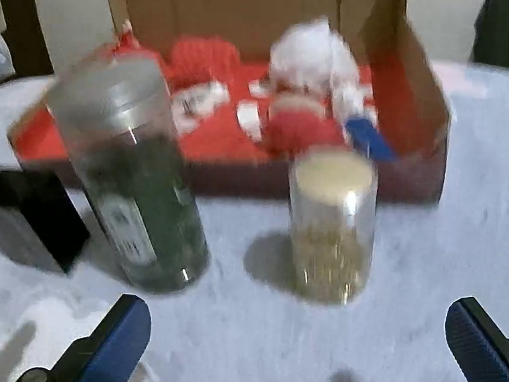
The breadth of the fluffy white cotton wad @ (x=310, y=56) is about 86 mm.
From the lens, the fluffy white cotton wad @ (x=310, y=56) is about 347 mm away.
